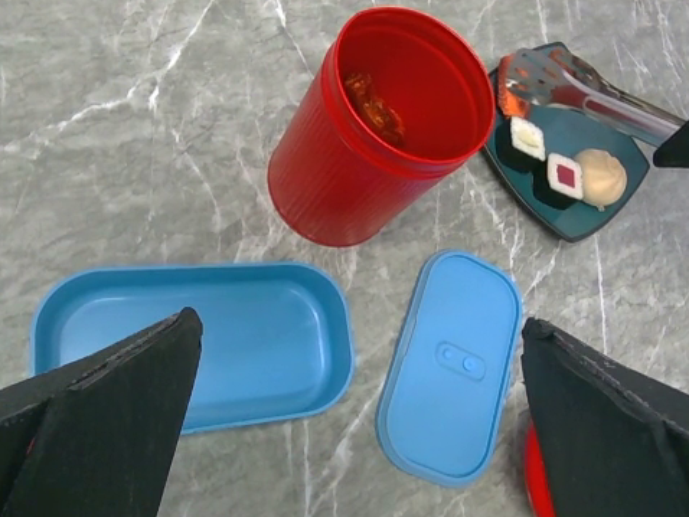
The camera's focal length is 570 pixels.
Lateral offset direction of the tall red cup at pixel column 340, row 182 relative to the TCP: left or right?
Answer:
left
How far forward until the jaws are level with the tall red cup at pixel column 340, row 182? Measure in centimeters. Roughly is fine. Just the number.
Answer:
18
